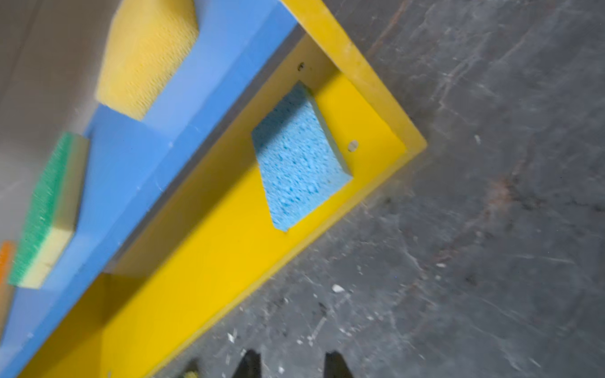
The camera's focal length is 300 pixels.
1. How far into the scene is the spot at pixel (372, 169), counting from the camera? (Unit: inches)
8.9 inches
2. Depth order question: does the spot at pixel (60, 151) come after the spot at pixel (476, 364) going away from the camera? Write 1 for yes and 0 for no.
1
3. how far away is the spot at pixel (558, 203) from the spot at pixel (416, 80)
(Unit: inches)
4.9 inches
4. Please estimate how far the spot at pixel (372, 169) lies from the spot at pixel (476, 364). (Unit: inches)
5.0 inches
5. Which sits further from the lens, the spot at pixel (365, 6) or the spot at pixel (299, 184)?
The spot at pixel (365, 6)
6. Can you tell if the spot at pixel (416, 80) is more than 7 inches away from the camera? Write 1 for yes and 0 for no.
1
